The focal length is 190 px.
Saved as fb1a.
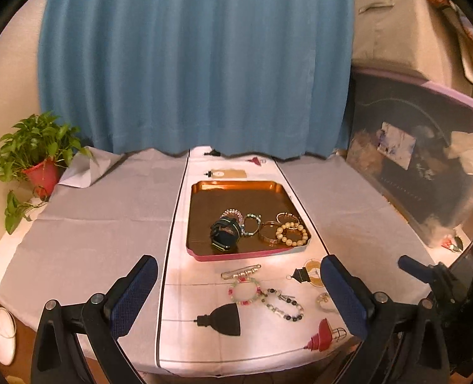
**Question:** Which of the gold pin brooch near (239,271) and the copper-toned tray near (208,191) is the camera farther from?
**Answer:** copper-toned tray

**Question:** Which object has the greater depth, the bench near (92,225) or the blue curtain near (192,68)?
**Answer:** blue curtain

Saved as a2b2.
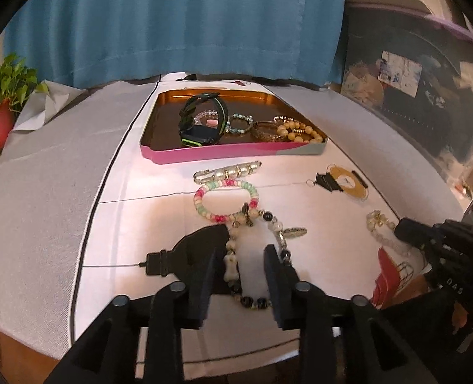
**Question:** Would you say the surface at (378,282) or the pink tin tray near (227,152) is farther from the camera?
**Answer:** pink tin tray near (227,152)

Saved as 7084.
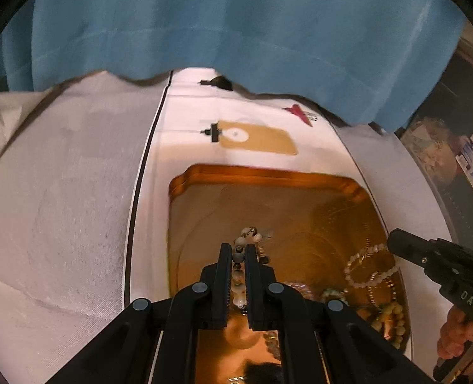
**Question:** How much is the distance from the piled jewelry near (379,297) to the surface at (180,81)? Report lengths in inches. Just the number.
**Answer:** 18.4

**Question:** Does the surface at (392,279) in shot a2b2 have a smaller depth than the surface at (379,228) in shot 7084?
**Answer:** yes

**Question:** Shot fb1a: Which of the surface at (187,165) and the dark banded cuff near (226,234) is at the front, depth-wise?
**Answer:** dark banded cuff near (226,234)

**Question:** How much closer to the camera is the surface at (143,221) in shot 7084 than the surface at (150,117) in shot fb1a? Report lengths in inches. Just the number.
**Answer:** 19.1

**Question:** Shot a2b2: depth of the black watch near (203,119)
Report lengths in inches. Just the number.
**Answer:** 11.2

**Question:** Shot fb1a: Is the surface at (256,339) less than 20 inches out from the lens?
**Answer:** yes

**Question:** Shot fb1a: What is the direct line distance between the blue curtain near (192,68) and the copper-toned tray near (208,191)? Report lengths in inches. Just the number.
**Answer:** 16.9

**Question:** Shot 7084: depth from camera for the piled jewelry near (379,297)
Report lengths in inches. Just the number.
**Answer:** 6.1

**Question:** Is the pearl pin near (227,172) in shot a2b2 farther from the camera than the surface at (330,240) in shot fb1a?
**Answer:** no

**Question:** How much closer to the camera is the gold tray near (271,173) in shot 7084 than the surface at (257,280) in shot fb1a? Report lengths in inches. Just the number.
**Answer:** 3.8

